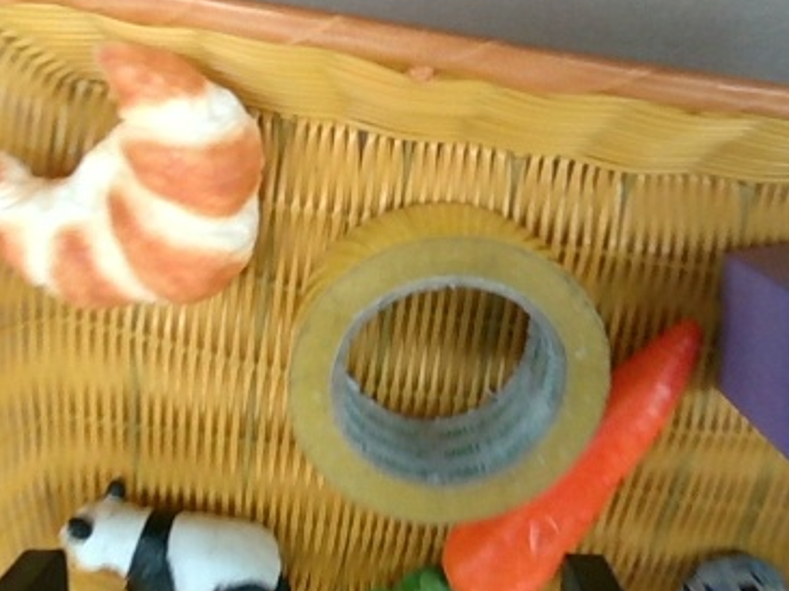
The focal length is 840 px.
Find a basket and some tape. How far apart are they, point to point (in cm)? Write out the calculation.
Basket: at (641, 171), depth ≈ 31.5 cm
Tape: at (477, 462), depth ≈ 31.3 cm
Difference in the image plane ≈ 12.6 cm
Depth difference = 31.5 - 31.3 = 0.2 cm
Distance = √(difference in the image plane² + depth difference²) = √(12.6² + 0.2²) = 12.6 cm
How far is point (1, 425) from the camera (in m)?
0.323
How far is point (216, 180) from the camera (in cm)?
26.6
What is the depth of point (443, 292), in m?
0.335
